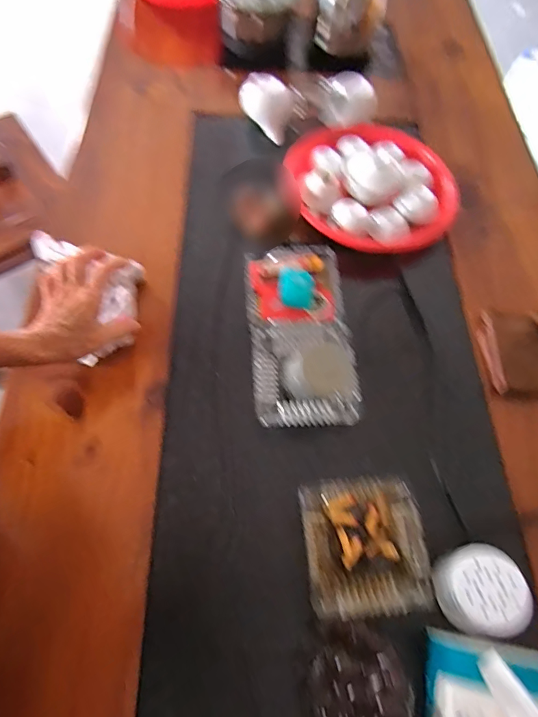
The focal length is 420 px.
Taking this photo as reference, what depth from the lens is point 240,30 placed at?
791 millimetres

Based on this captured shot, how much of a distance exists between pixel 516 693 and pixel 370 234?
0.536 m

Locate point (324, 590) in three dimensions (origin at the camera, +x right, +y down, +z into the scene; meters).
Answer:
(0.055, 0.230, 0.419)

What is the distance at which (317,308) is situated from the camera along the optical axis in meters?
0.535

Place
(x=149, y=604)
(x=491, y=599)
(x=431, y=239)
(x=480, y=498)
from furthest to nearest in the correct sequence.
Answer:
(x=431, y=239) > (x=480, y=498) > (x=149, y=604) > (x=491, y=599)

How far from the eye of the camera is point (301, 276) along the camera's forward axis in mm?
538

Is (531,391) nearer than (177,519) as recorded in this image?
No

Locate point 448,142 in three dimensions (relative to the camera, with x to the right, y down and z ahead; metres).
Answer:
(0.328, -0.396, 0.777)

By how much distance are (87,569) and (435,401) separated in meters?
0.436

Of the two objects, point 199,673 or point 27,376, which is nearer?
point 199,673

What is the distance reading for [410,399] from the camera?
54.1 cm

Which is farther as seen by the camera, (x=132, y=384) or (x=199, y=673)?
(x=132, y=384)

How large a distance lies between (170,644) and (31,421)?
28.0 cm

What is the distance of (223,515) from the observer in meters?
0.464

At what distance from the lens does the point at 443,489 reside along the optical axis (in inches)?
19.67

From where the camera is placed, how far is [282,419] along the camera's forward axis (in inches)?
19.65

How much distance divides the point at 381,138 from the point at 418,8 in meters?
0.561

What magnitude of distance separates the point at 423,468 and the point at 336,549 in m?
0.152

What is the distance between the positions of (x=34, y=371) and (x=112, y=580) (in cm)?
25.6

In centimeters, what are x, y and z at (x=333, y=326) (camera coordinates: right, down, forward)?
(8.1, -4.1, 53.4)

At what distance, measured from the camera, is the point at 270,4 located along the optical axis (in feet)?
2.594

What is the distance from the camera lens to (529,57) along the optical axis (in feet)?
5.826

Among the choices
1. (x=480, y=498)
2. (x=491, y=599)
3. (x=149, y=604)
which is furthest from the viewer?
(x=480, y=498)
